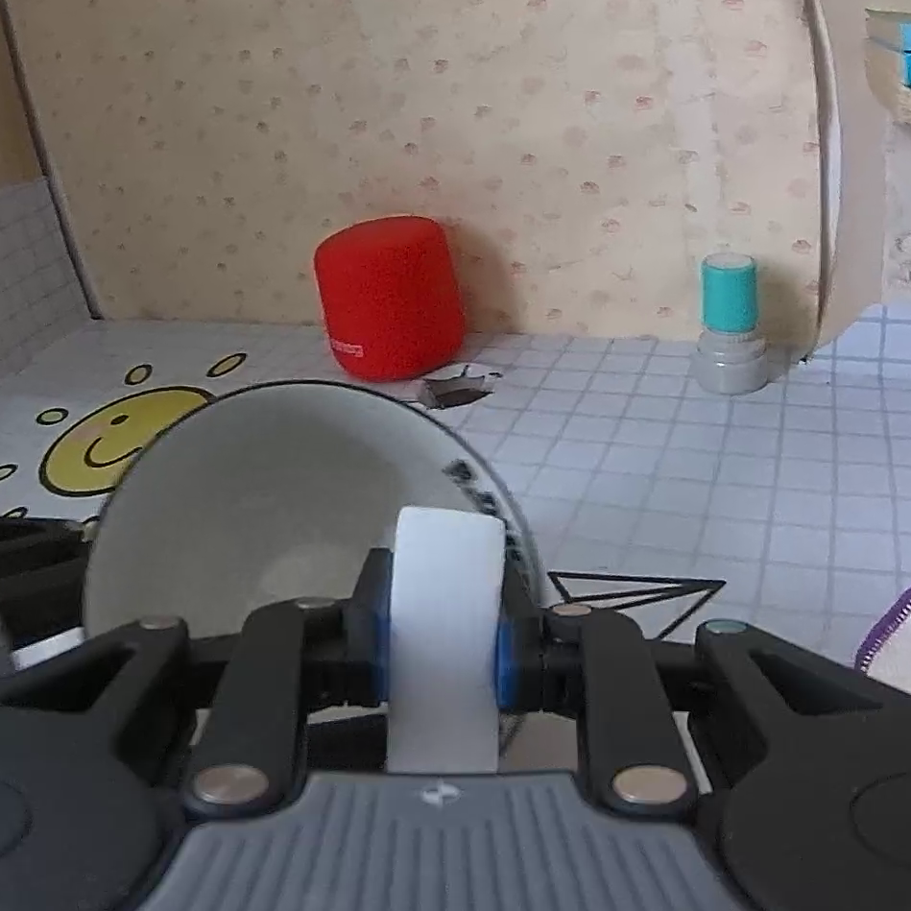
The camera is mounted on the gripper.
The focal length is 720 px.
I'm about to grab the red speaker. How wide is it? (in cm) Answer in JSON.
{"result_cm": 7.7}
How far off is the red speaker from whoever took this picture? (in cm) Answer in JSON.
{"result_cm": 37.7}
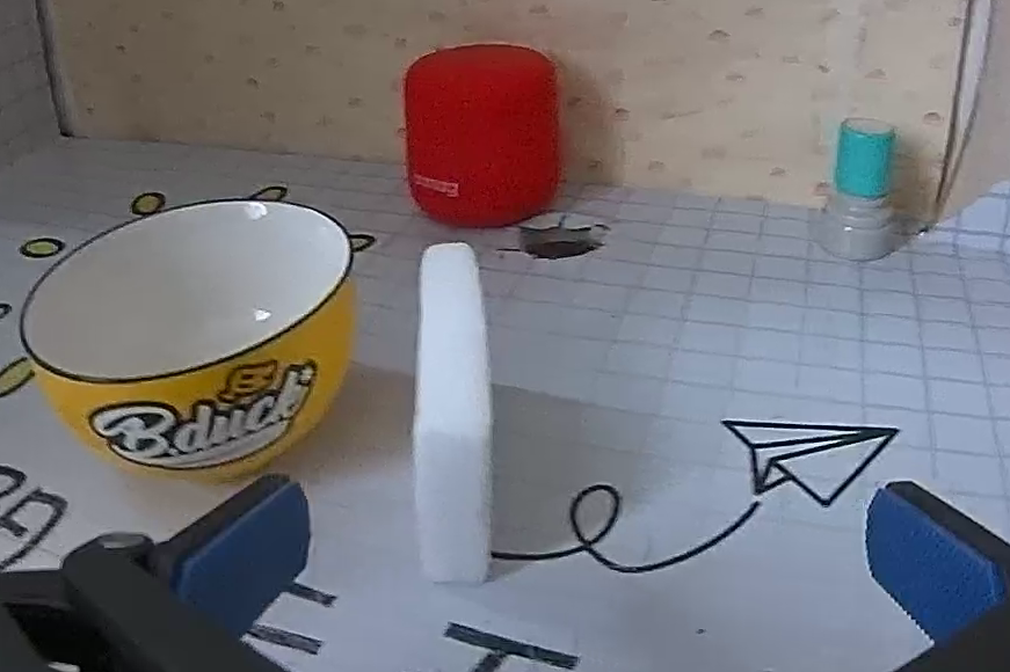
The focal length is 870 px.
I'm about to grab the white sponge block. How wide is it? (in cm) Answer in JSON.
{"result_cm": 2.0}
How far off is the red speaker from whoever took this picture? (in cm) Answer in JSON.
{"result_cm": 40.4}
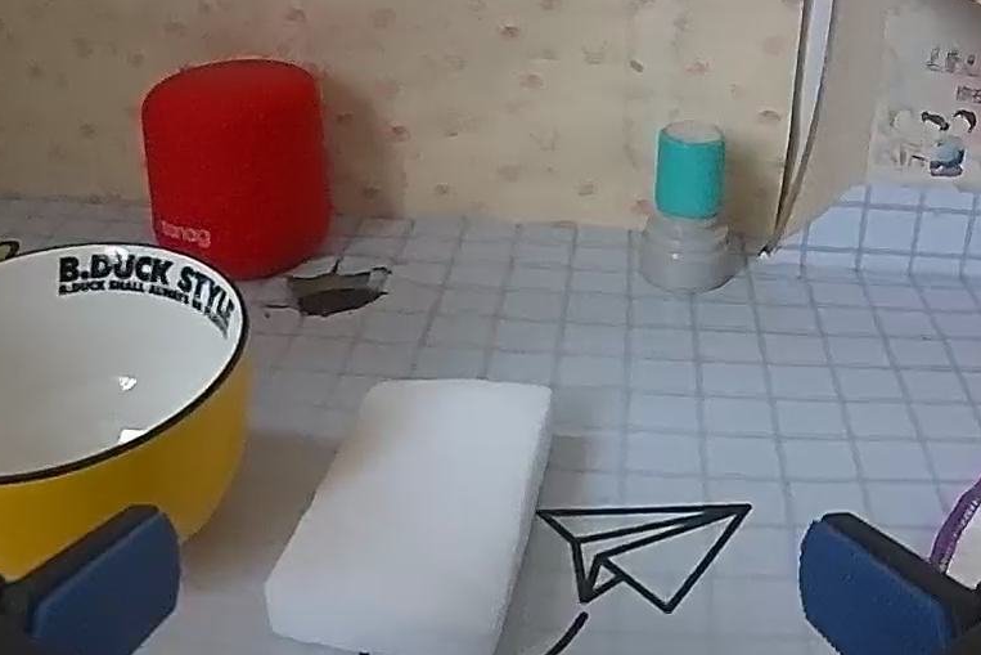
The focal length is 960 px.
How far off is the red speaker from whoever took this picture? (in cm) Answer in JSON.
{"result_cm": 36.9}
